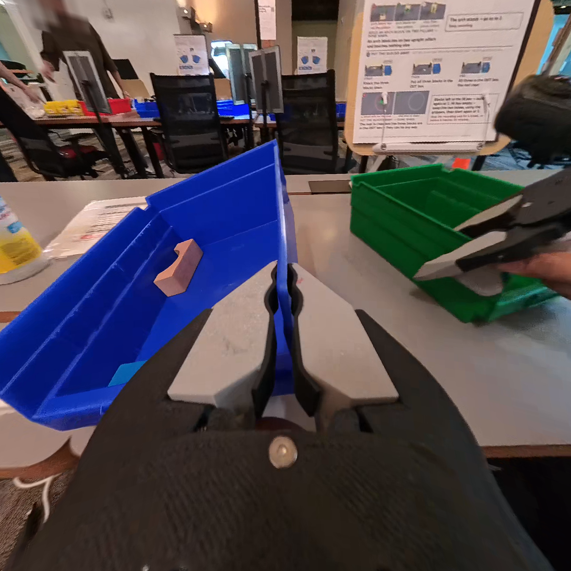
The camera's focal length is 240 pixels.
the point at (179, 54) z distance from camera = 88.8 in.
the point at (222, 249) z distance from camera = 14.1 in.
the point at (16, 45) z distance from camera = 171.5 in.
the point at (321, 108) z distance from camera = 57.4 in.
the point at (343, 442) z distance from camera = 2.0 in.
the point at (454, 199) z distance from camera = 17.4 in.
